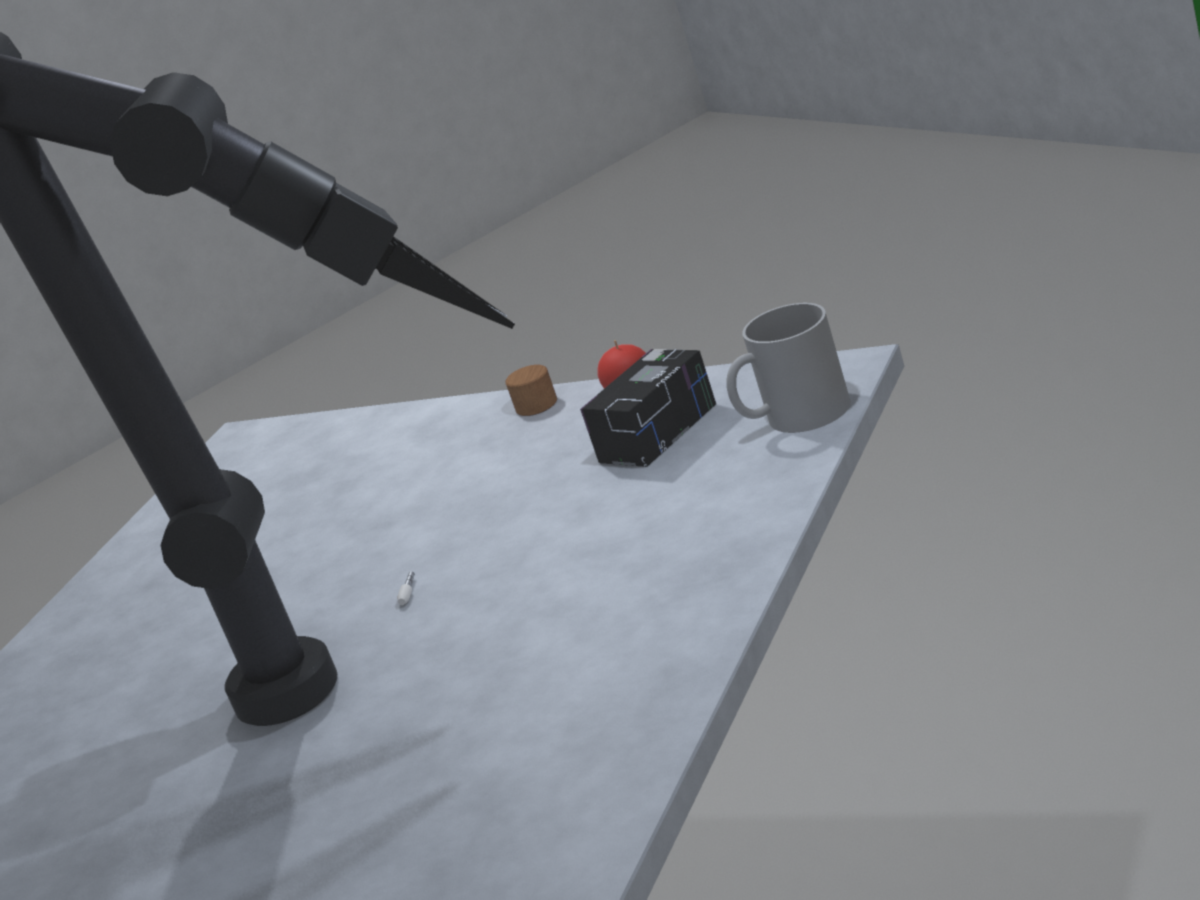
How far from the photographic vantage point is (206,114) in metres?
1.665

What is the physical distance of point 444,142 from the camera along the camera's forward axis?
5601 millimetres

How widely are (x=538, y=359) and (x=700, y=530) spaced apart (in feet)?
9.414

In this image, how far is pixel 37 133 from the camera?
167.2cm

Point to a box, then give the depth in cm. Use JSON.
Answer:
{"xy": [648, 407], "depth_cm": 213.1}

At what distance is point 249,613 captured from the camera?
1.870 metres

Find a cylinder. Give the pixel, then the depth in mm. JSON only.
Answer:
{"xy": [531, 390], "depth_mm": 2324}

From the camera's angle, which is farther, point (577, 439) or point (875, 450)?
point (875, 450)

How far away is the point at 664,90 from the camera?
6.005m

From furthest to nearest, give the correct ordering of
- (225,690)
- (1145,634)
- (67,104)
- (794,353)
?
1. (1145,634)
2. (794,353)
3. (225,690)
4. (67,104)

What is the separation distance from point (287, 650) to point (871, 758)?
4.559ft

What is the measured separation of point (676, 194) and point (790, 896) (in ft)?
9.816

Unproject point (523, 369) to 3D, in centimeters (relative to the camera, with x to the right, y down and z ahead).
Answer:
(-8.7, -9.1, 235.8)

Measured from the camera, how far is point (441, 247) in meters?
5.657

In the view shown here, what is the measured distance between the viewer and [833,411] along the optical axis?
209.6 centimetres

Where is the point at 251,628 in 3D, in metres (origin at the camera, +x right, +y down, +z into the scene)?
(-0.315, 0.161, 1.876)

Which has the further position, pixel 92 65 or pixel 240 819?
pixel 92 65

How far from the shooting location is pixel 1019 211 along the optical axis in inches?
186.41

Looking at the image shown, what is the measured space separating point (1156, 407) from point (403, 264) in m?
2.370
